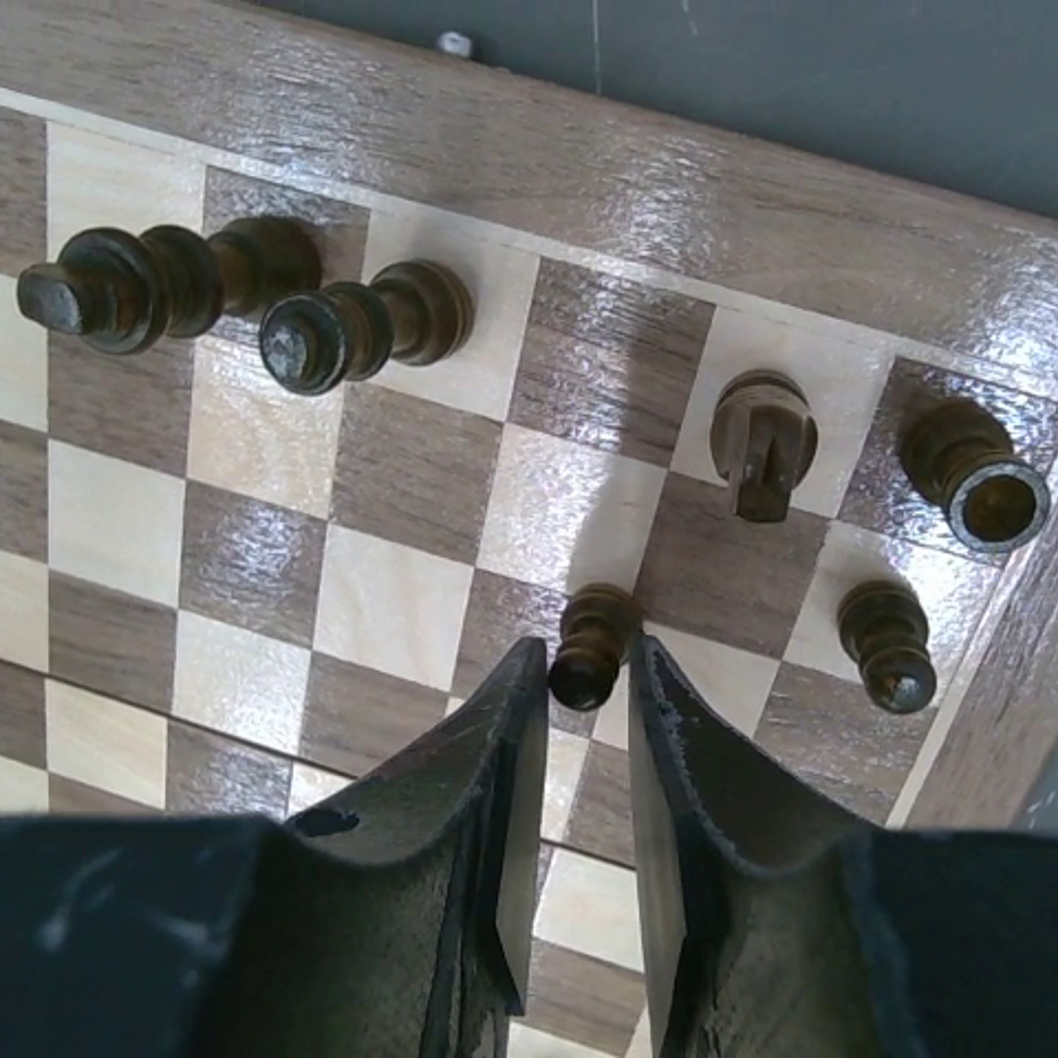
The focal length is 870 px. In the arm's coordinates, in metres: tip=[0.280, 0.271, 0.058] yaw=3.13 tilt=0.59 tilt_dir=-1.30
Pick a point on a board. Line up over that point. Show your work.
Board: at (201, 585)
Where the gripper would land: (588, 653)
Offset right in the picture ≈ -0.086 m
Offset up in the picture ≈ -0.001 m
Picture right, in the arm's axes = (cos(yaw), sin(yaw)) = (cos(3.13), sin(3.13)) = (-1.000, 0.012)
Picture up, in the arm's axes = (-sin(yaw), cos(yaw)) = (-0.012, -1.000)
Move = offset right × picture right + offset up × picture up = -0.086 × (-1.000, 0.012) + (-0.001) × (-0.012, -1.000) = (0.086, 0.000) m
Goal = tip + move = (0.280, 0.271) + (0.086, 0.000) = (0.366, 0.271) m
Distance to move = √(0.086² + 0.000²) = 0.086 m
Lined up before moving (within 0.02 m)? 0.086 ≥ 0.02, so no
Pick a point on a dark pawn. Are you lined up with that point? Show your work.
Dark pawn: at (122, 292)
Where the gripper would land: (588, 653)
Offset right in the picture ≈ -0.054 m
Offset up in the picture ≈ 0.060 m
Picture right, in the arm's axes = (cos(yaw), sin(yaw)) = (cos(3.13), sin(3.13)) = (-1.000, 0.012)
Picture up, in the arm's axes = (-sin(yaw), cos(yaw)) = (-0.012, -1.000)
Move = offset right × picture right + offset up × picture up = -0.054 × (-1.000, 0.012) + 0.060 × (-0.012, -1.000) = (0.053, -0.061) m
Goal = tip + move = (0.280, 0.271) + (0.053, -0.061) = (0.333, 0.210) m
Distance to move = √(0.053² + (-0.061)²) = 0.081 m
Lined up (within 0.02 m)? 0.081 ≥ 0.02, so no
